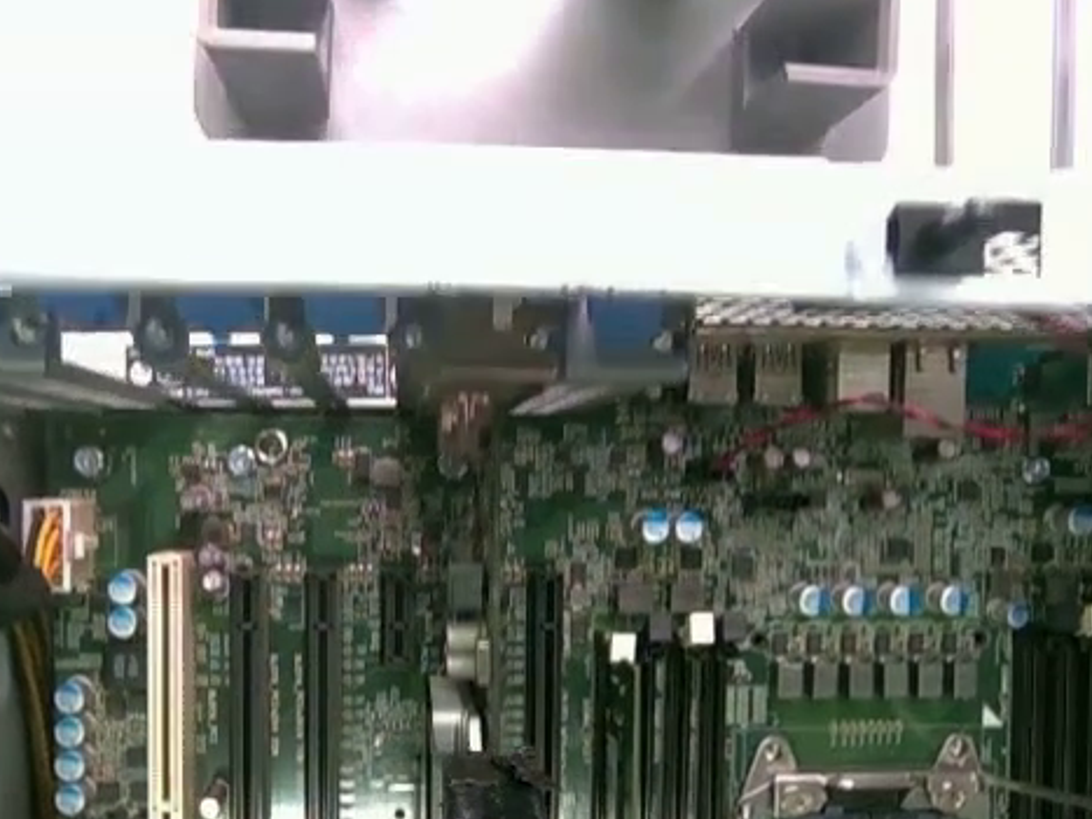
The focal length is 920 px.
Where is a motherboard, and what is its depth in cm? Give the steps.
Location: (744, 600)
Edge pixels: (57, 647), (1046, 647)
Size in pixels = 1046 − 57 = 989 px
Real size ≈ 28.1 cm
Distance from the camera = focal length × real size ÷ size in pixels = 920 × 28.1 ÷ 989 = 26.1 cm
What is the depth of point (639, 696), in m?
0.26
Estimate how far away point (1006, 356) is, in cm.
25.3
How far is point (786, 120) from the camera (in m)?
0.26
